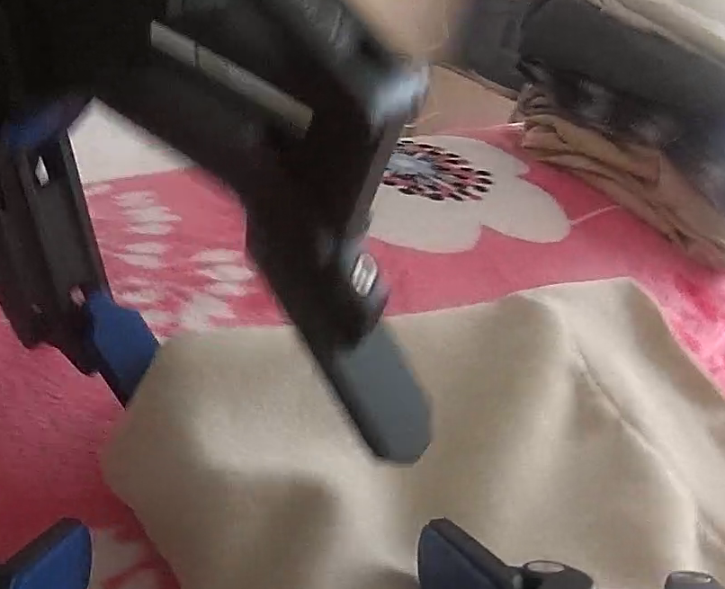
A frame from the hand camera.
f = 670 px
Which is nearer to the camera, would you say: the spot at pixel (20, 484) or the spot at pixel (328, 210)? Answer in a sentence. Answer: That would be the spot at pixel (328, 210).
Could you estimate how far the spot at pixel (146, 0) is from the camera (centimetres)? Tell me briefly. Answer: 10.4 centimetres.
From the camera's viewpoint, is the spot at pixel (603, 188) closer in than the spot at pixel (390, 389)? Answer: No
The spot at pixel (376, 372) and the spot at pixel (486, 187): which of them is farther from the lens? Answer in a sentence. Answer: That's the spot at pixel (486, 187).
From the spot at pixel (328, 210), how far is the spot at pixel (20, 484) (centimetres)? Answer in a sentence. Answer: I'd say 12.0 centimetres.
